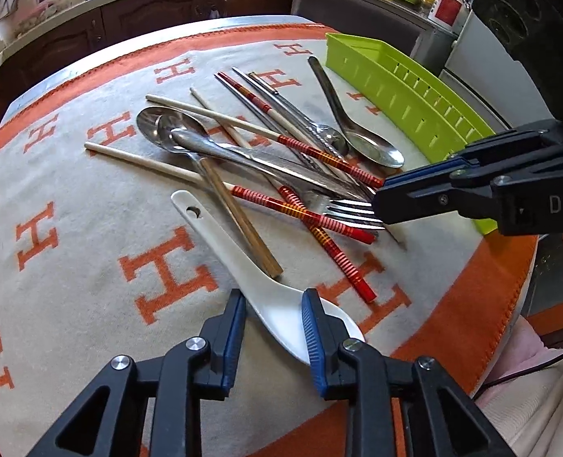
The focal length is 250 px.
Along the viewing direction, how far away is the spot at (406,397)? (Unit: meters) 0.063
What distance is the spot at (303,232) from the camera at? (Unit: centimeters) 15.2
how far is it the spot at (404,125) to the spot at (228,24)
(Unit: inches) 15.2
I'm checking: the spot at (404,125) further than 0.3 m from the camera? No.
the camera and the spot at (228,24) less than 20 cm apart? No.
